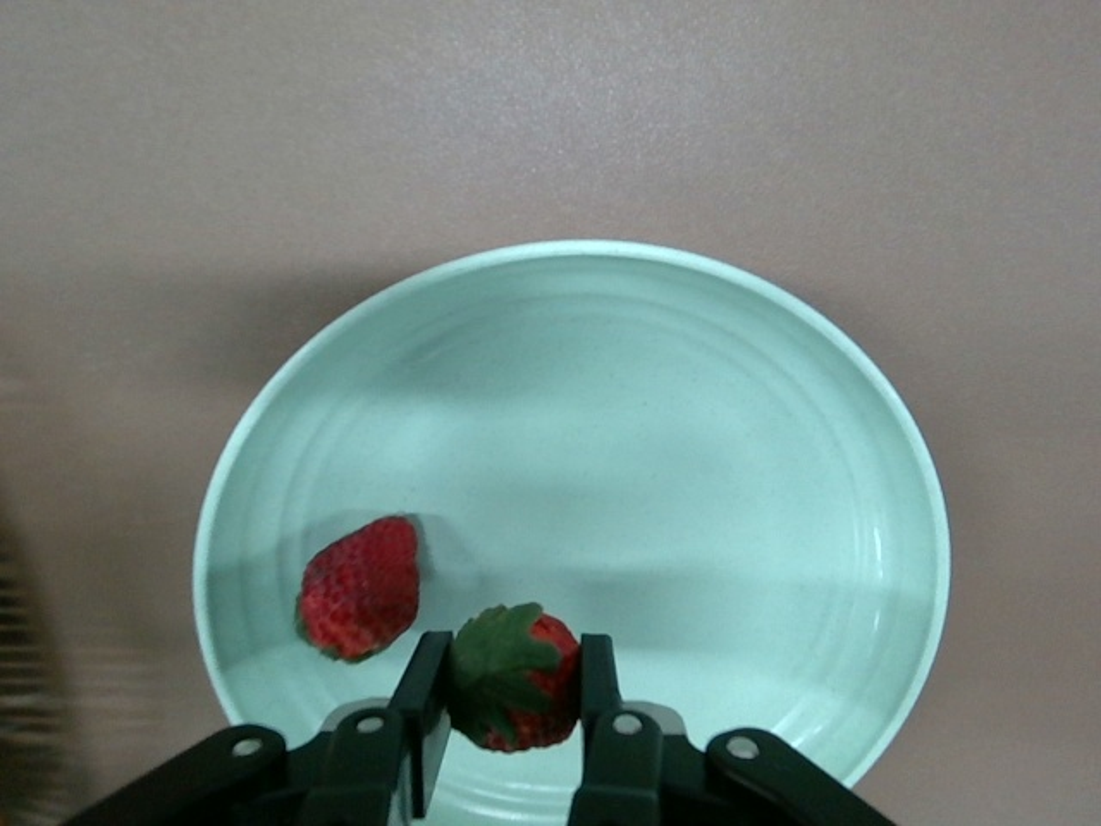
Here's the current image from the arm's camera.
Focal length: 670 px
To reach the strawberry at (511, 678), the mint plate at (759, 449) would have to move horizontally in the image, toward the left.
the on-screen vertical direction for getting the mint plate at (759, 449) to the strawberry at (511, 678) is down
